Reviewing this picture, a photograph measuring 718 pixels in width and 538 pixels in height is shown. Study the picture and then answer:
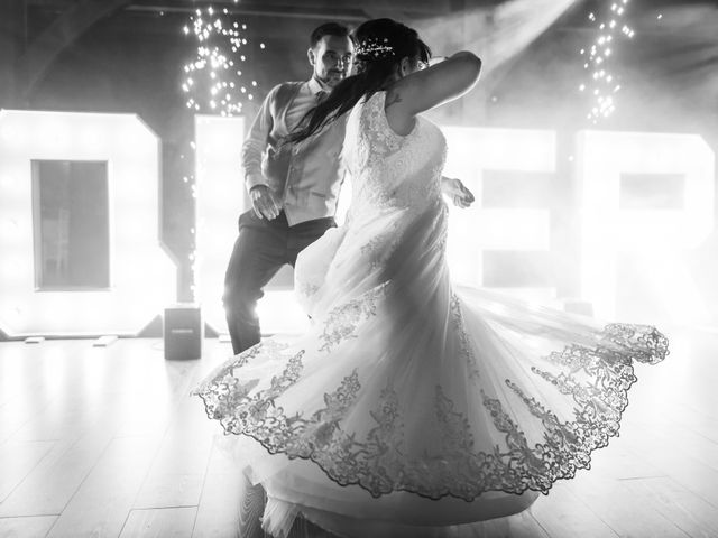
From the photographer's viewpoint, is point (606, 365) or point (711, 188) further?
point (711, 188)

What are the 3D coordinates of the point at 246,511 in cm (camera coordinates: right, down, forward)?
(-29, 63, 162)

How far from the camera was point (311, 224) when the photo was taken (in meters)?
2.31

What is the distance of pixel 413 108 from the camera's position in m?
1.52

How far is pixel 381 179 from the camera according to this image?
1.60 m

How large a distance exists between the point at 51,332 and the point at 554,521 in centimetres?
364

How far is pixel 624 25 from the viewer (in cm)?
467

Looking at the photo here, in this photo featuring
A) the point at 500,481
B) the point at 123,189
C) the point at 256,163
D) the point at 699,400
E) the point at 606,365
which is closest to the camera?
the point at 500,481

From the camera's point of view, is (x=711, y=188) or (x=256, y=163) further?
(x=711, y=188)

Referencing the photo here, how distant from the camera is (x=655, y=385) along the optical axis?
308 cm

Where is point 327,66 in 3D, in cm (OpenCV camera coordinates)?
(-12, -76, 231)

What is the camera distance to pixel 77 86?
4.16 metres

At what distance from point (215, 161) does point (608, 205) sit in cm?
284

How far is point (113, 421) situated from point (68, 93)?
2.67m

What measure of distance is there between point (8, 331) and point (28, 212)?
0.80 m

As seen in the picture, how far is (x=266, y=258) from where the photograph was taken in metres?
2.30

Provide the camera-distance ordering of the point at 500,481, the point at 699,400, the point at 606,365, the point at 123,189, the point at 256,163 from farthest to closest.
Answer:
the point at 123,189
the point at 699,400
the point at 256,163
the point at 606,365
the point at 500,481

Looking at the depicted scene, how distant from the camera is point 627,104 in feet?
15.8

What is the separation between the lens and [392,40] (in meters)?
1.59

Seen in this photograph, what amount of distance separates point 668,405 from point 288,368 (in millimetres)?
1972

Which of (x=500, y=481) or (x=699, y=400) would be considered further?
(x=699, y=400)

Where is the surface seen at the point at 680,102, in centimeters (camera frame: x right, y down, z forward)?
(254, -132, 489)

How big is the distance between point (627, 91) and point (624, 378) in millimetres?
3875
